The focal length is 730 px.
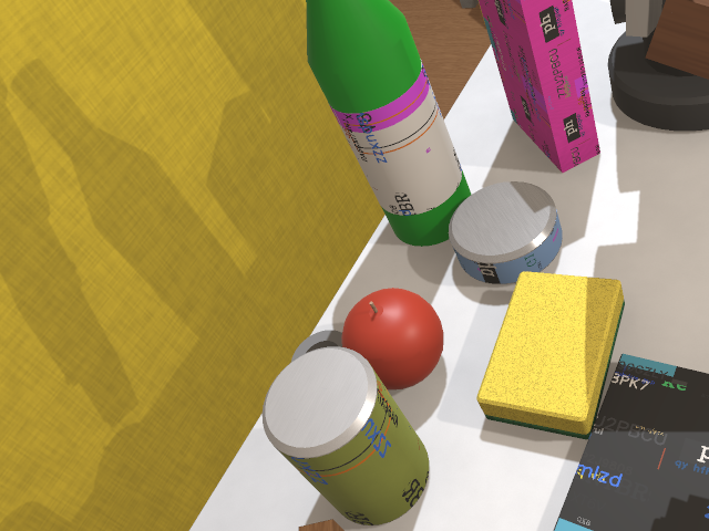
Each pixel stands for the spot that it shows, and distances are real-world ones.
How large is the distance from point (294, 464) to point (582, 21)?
554 mm

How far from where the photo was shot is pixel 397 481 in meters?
0.45

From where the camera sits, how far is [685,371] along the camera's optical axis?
18.04 inches

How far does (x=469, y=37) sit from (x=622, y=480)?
7.208 ft

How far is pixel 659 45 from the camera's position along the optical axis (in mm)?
326

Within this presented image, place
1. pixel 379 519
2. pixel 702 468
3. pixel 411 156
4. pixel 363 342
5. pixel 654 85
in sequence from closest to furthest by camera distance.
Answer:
pixel 702 468 < pixel 379 519 < pixel 363 342 < pixel 411 156 < pixel 654 85

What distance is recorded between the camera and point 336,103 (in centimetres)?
53.0

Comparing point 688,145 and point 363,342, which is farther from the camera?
point 688,145

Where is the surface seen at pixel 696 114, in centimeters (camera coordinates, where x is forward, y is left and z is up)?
(57.9, -27.1, 12.0)

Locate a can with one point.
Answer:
(505, 231)

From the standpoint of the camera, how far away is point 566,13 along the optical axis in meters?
0.52

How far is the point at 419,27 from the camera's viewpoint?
8.481 ft

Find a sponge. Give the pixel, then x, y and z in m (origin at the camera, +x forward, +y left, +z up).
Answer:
(553, 353), at (0.484, -0.132, -0.058)

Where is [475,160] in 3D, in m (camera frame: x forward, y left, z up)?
(0.673, -0.112, 0.096)

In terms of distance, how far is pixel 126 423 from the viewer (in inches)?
36.55

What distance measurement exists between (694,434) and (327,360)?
0.22 metres

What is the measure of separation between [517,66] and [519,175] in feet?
0.32

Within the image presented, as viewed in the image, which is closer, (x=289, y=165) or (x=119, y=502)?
(x=119, y=502)

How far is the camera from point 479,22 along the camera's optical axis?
246.0cm
